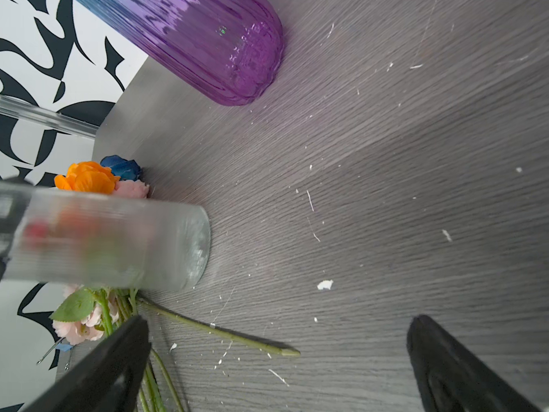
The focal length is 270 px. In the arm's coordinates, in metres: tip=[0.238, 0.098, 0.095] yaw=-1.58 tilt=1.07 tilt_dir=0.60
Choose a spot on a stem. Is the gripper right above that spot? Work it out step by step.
Stem: at (285, 351)
Spot straight below the gripper: (394, 305)
Error right in the image ~ -0.084 m
Error up in the image ~ -0.033 m
Image right, in the arm's axes = (cos(yaw), sin(yaw)) = (cos(-1.58), sin(-1.58)) = (-0.009, -1.000)
Image up, in the arm's axes = (-sin(yaw), cos(yaw)) = (1.000, -0.009)
Move = error right * image right + error up * image up = -0.084 * (-0.009, -1.000) + (-0.033) * (1.000, -0.009) = (-0.032, 0.084) m
New position = tip + move = (0.238, 0.098) + (-0.032, 0.084) = (0.206, 0.182) m
Distance to move = sqrt((-0.032)**2 + 0.084**2) = 0.090 m
Lined up (within 0.02 m)? 0.090 >= 0.02, so no
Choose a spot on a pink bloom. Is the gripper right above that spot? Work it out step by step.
Pink bloom: at (135, 190)
Spot straight below the gripper: (394, 305)
Error right in the image ~ -0.343 m
Error up in the image ~ 0.125 m
Image right, in the arm's axes = (cos(yaw), sin(yaw)) = (cos(-1.58), sin(-1.58)) = (-0.009, -1.000)
Image up, in the arm's axes = (-sin(yaw), cos(yaw)) = (1.000, -0.009)
Move = error right * image right + error up * image up = -0.343 * (-0.009, -1.000) + 0.125 * (1.000, -0.009) = (0.128, 0.342) m
New position = tip + move = (0.238, 0.098) + (0.128, 0.342) = (0.366, 0.440) m
Distance to move = sqrt(0.128**2 + 0.342**2) = 0.365 m
Lined up (within 0.02 m)? 0.365 >= 0.02, so no
